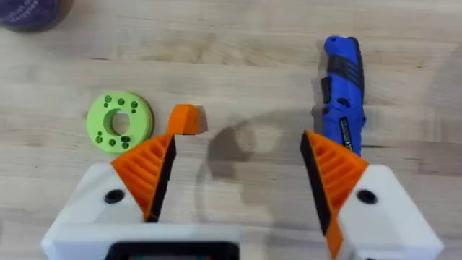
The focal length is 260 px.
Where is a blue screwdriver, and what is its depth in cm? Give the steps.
Pixel: (343, 79)
Edge pixels: (323, 96), (363, 95)
Size in pixels = √((363 − 323)² + (96 − 95)²) = 40 px
Real size ≈ 4.9 cm
Distance = focal length × real size ÷ size in pixels = 260 × 4.9 ÷ 40 = 31.9 cm
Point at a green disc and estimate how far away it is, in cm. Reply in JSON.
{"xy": [119, 120], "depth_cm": 38.4}
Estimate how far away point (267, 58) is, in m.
0.380
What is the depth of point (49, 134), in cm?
39.1
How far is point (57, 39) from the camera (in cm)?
39.7
